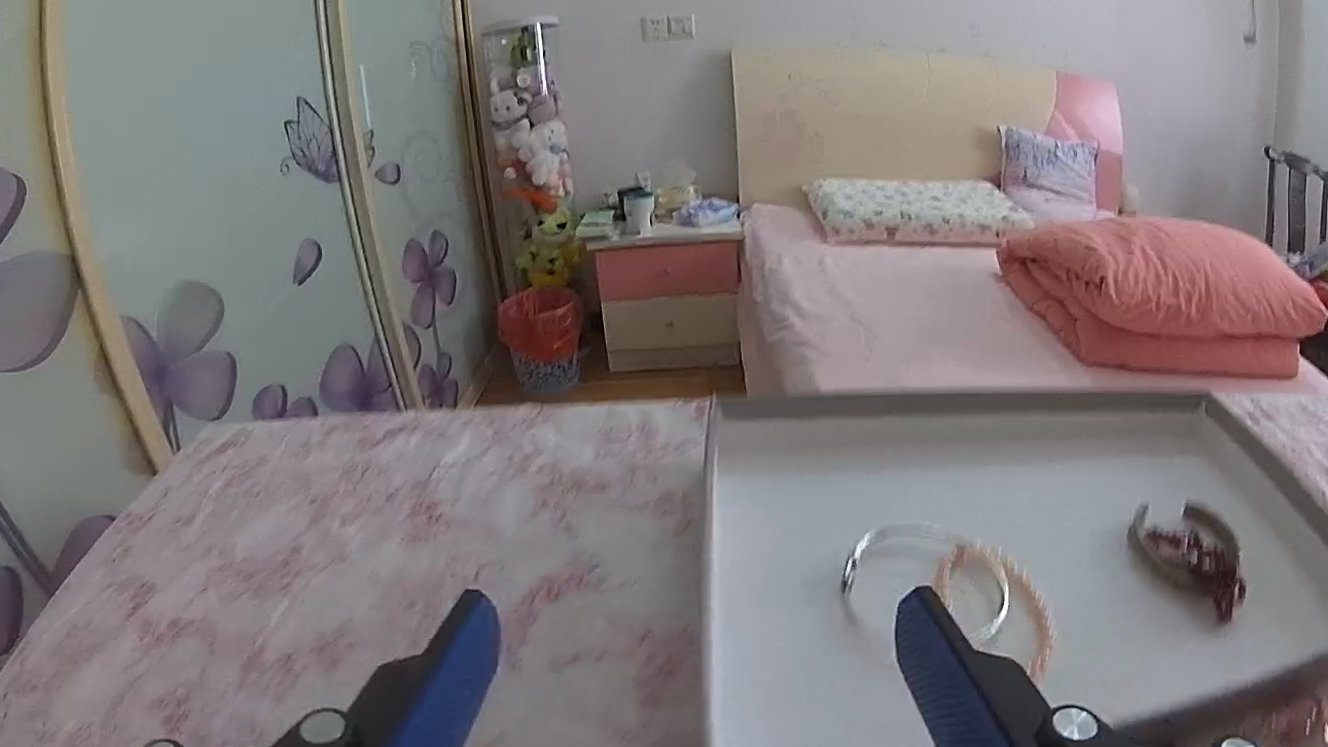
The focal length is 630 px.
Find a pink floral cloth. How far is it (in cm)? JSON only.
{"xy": [292, 555], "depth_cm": 28.1}
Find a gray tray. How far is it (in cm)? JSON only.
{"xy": [813, 717], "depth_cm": 20.1}
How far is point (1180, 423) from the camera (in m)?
0.315
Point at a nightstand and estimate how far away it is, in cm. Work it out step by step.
Position in the image: (670, 280)
Edge pixels: (664, 225), (672, 367)
Size in the image = sqrt((672 - 664)^2 + (367 - 225)^2) = 142 px
Actual size ≈ 45.2 cm
Depth = focal length * actual size / size in the image = 630 * 45.2 / 142 = 200.5 cm
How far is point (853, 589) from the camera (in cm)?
25.1
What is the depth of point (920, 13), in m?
1.707
